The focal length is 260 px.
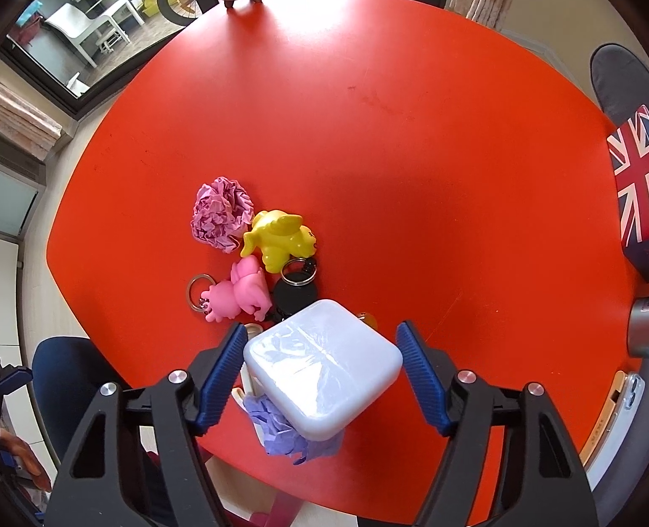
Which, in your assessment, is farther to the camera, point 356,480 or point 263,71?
point 263,71

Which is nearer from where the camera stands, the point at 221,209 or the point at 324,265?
the point at 221,209

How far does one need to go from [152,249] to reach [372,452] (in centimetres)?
20.6

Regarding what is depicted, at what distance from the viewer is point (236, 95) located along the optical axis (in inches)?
7.04

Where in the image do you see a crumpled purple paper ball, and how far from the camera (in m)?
(293, 431), 0.090 m

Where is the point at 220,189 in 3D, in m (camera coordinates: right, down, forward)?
(-0.059, -0.042, 0.133)

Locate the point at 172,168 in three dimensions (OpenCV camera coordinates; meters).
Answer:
(-0.122, -0.076, 0.172)

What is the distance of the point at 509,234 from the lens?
14.2 cm

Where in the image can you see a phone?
(623,422)

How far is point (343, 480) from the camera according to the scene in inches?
4.95

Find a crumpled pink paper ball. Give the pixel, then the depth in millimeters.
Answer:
(219, 214), 128 millimeters

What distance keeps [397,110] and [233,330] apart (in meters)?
0.180

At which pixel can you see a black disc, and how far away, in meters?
(296, 294), 0.138 meters

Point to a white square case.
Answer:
(323, 373)

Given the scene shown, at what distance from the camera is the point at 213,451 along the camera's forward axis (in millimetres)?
135

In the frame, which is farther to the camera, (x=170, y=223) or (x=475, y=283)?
(x=170, y=223)

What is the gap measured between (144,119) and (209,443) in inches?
11.85

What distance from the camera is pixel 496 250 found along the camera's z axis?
0.464 feet

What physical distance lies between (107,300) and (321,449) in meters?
0.201

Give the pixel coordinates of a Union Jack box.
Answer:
(633,185)

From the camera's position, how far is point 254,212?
0.159m

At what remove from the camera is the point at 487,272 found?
140 millimetres

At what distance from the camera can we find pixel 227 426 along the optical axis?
0.138 m
